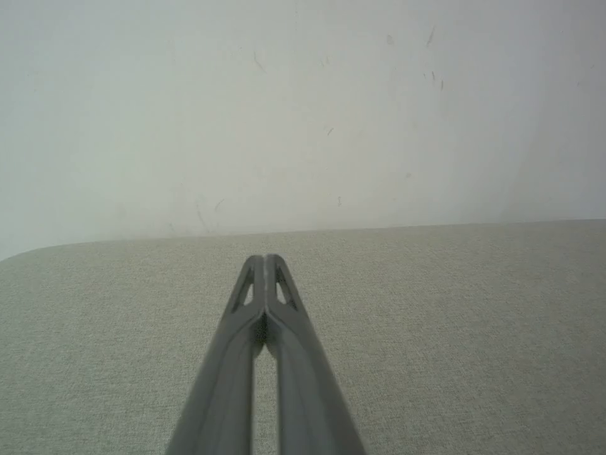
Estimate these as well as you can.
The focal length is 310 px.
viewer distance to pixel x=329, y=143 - 21.6 inches.
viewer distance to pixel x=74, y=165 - 19.7 inches.
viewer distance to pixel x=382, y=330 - 10.8 inches.
